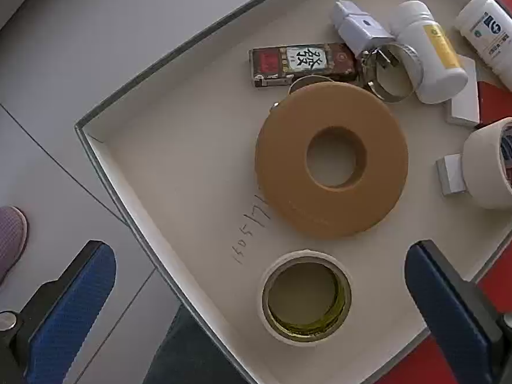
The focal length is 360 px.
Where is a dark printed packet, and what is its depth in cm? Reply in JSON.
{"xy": [301, 64], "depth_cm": 21.4}
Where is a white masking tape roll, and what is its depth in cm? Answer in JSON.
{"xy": [499, 163], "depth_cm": 16.5}
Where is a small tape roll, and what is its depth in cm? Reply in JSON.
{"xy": [307, 297], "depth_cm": 18.5}
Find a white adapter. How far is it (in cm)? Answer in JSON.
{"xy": [356, 23], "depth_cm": 20.6}
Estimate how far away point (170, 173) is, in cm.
20.7
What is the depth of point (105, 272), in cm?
10.1
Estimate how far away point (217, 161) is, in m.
0.208
